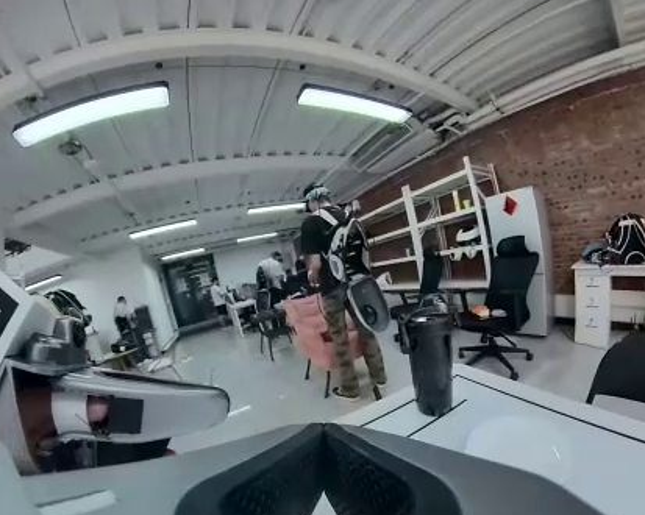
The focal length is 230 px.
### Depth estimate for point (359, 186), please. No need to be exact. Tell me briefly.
Along the camera's viewing axis, point (359, 186) is 4.9 m out.

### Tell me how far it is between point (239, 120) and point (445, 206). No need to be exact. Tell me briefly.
The real-world distance between point (239, 120) and point (445, 206) is approximately 2.9 m.

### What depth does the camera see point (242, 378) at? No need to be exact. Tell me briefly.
Relative to the camera, point (242, 378) sits at a depth of 2.6 m.

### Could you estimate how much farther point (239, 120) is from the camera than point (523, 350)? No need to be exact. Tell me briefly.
The distance from the camera to point (239, 120) exceeds that to point (523, 350) by 0.9 m.

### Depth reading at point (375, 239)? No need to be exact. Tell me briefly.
The depth of point (375, 239) is 3.9 m.

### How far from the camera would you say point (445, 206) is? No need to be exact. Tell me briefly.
From the viewpoint of this photo, point (445, 206) is 3.3 m away.

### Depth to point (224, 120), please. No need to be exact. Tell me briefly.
In camera coordinates, point (224, 120) has a depth of 2.3 m.

